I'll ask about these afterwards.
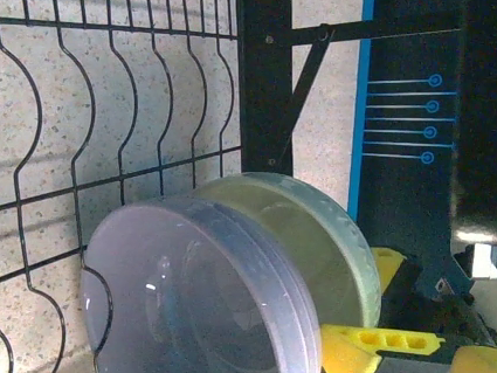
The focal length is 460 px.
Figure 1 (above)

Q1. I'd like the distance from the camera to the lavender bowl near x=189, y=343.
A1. 11.5 in

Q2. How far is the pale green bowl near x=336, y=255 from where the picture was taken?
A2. 10.5 in

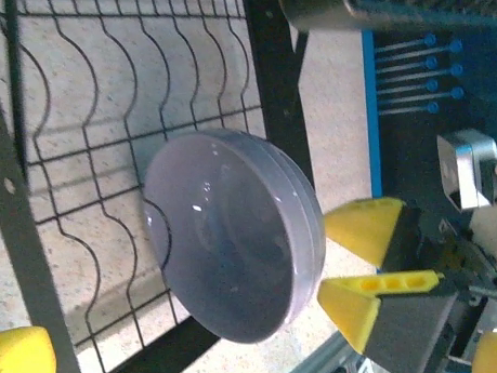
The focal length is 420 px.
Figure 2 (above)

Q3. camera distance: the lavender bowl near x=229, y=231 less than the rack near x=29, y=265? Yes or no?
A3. No

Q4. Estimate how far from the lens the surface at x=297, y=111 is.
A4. 16.8 in

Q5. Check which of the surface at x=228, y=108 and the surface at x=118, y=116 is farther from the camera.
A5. The surface at x=228, y=108

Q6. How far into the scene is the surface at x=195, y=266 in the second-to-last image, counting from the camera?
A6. 11.2 in

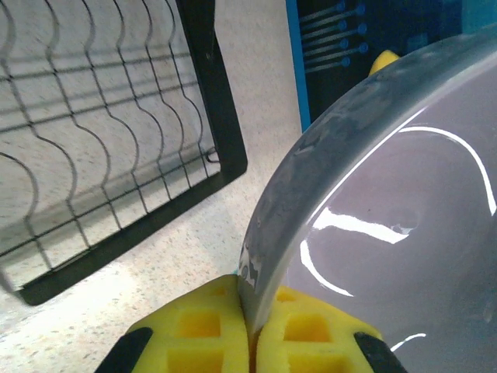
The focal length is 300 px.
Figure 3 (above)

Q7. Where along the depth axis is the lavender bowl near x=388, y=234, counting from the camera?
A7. 5.2 in

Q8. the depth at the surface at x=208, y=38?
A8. 14.2 in

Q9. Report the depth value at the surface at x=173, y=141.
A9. 15.7 in

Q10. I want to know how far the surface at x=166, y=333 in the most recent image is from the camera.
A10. 2.4 in

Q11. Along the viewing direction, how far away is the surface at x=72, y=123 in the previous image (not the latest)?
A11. 12.2 in

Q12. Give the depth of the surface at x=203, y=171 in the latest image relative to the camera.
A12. 17.4 in

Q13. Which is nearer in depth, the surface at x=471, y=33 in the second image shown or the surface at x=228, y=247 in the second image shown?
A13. The surface at x=228, y=247 in the second image shown

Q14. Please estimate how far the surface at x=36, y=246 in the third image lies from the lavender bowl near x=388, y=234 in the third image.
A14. 11.6 in

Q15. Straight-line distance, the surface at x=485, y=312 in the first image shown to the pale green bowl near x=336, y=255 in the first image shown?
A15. 3.8 in

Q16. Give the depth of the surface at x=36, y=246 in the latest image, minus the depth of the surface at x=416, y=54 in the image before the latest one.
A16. -17.1 in

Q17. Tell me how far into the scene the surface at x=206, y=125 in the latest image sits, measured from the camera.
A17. 17.4 in

